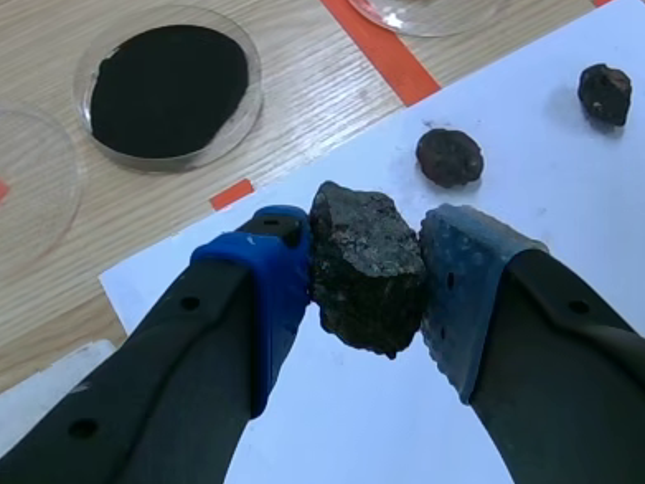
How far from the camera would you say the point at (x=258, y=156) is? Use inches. 11.7
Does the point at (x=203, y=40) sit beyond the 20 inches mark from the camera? no
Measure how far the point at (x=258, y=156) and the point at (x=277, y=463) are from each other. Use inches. 5.3
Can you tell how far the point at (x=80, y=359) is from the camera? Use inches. 9.7
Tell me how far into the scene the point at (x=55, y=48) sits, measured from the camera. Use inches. 12.7
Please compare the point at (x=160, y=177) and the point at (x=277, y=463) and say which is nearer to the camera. point at (x=277, y=463)
